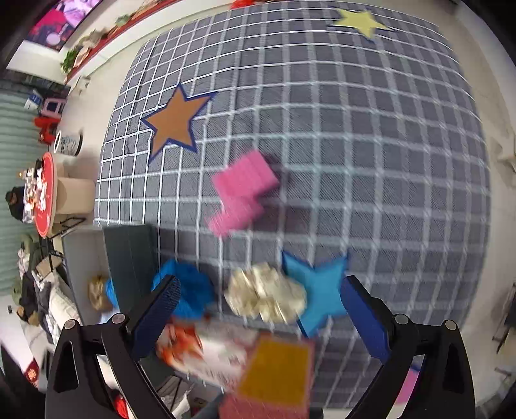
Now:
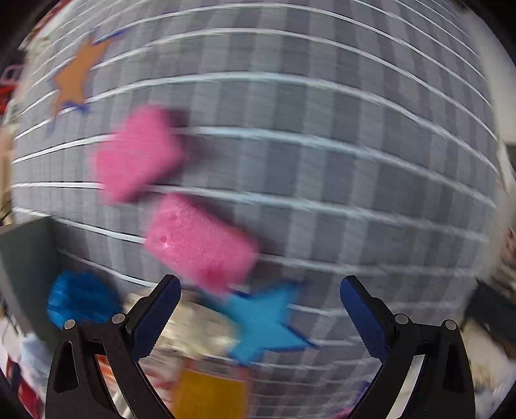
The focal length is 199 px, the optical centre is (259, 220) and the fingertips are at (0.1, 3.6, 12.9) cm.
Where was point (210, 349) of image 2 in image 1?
[287, 313]
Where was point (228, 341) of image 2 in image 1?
[302, 305]
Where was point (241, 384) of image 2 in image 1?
[308, 347]
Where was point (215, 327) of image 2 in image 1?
[294, 290]
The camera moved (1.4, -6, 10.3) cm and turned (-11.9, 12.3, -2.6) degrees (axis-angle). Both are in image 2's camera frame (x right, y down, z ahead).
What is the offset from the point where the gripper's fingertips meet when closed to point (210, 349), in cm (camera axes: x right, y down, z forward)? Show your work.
Match in image 1: (287, 313)
Lens distortion: too large to triangulate
Depth by eye: about 16.0 cm
Right of the camera: about -4.9 cm
Down from the camera: about 12.6 cm
From the fingertips = (right, down, depth) - fingertips = (-4.9, 12.6, 16.0) - (0.1, 3.6, 12.9) = (-5.0, 9.0, 3.1) cm
Between the fingers? no
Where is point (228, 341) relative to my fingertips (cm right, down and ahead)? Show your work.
Match in image 1: (302, 305)
Lens distortion: too large to triangulate
Depth by eye: about 16.6 cm
Right of the camera: about -3.1 cm
Down from the camera: about 11.8 cm
From the fingertips = (right, down, depth) - fingertips = (-3.1, 11.8, 16.6) - (0.1, 3.6, 12.9) = (-3.2, 8.2, 3.7) cm
Between the fingers? no
